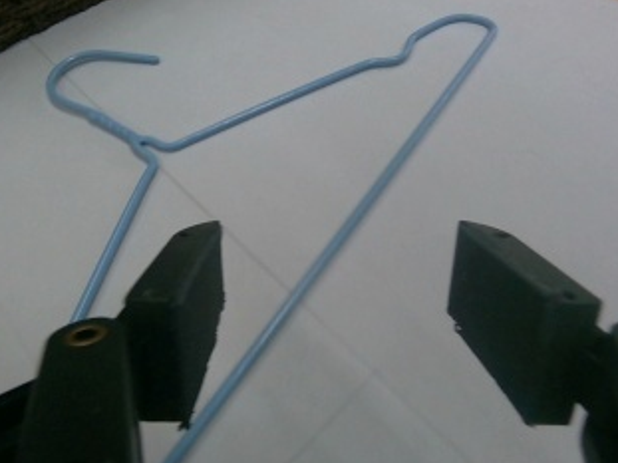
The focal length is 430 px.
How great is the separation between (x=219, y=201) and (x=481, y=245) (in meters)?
0.14

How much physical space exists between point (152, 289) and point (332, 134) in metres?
0.17

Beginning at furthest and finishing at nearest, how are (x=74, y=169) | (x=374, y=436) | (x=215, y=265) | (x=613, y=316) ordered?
1. (x=74, y=169)
2. (x=613, y=316)
3. (x=374, y=436)
4. (x=215, y=265)

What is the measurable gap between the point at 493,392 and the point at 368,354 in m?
0.05

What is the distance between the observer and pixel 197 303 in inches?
3.11

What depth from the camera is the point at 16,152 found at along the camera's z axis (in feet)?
0.72

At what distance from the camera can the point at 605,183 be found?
8.34 inches

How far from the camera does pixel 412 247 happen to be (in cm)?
19.3

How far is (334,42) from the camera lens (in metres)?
0.27

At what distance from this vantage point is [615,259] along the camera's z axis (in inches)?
7.50

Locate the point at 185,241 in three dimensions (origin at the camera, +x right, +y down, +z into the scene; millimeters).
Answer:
(-26, 2, 91)

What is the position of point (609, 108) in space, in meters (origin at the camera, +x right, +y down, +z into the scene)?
(0.164, -0.068, 0.239)

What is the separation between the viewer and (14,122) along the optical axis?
9.12 inches

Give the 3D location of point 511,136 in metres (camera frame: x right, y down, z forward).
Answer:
(0.106, -0.050, 0.228)

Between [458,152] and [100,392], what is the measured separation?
8.09 inches

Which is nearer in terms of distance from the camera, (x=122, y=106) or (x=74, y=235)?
(x=74, y=235)

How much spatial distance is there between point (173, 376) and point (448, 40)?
0.27 meters

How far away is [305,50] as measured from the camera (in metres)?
0.26

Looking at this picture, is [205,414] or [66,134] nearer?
[205,414]

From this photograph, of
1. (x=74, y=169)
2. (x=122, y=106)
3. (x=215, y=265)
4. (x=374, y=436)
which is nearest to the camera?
(x=215, y=265)

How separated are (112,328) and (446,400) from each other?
5.19 inches

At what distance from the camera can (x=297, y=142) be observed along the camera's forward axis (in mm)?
225

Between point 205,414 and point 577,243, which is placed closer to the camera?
point 205,414
